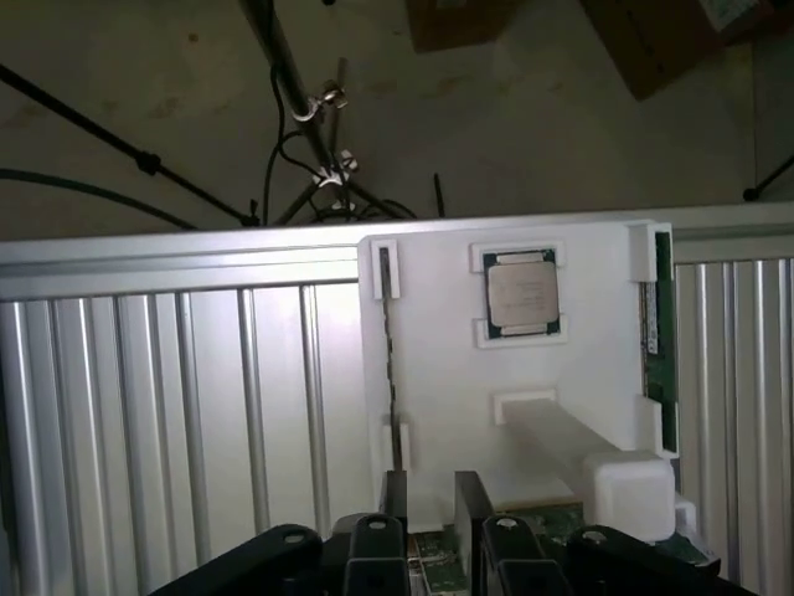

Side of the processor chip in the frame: right.
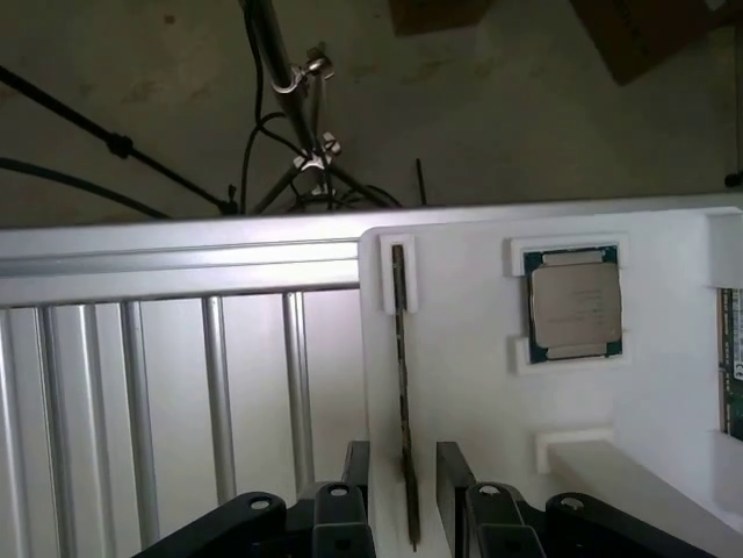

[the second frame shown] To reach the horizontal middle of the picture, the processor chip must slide left.
